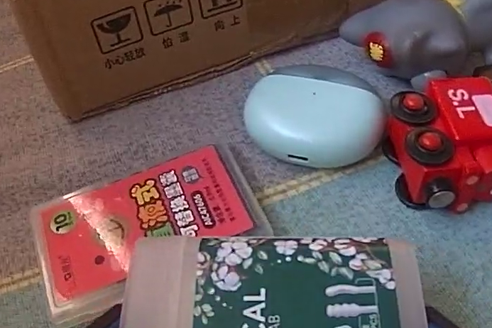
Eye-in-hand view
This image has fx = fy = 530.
1. Which direction, right or left, gets the red toy block seen at <456, 138> over to the pale green case seen at <314, 124>?
Left
2. Is the cardboard box seen at <211, 11> sitting left or right of the grey toy animal in the photo?
Left
3. With the gripper camera view in mind, would the pale green case seen at <314, 124> be narrower than 100 millimeters?
Yes
4. In the picture, would the flat red card pack be moved right or left to get to the pale green case seen at <314, 124>?
Right
5. To put the flat red card pack at the grey toy animal, which way in the frame must it move? Answer with up or down.
Up
6. Determine whether the flat red card pack is down or up from the pale green case seen at <314, 124> in the image.
Down
7. To land on the pale green case seen at <314, 124>, should the cardboard box seen at <211, 11> move up or down on screen?
Down
